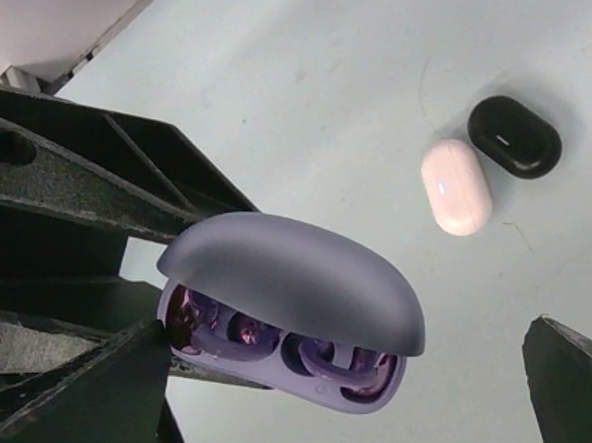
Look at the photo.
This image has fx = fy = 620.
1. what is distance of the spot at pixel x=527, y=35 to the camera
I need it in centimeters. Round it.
42 centimeters
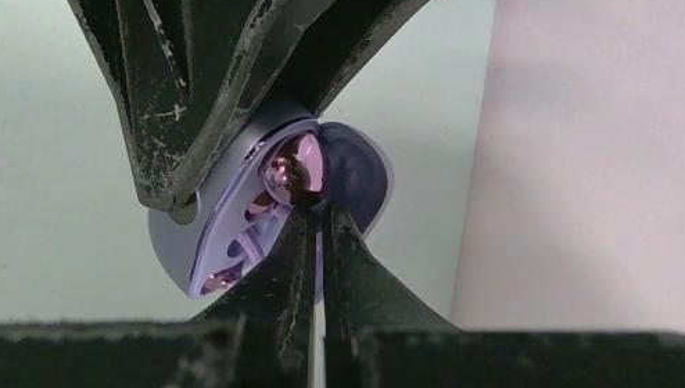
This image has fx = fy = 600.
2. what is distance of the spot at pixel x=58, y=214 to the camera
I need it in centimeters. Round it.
38 centimeters
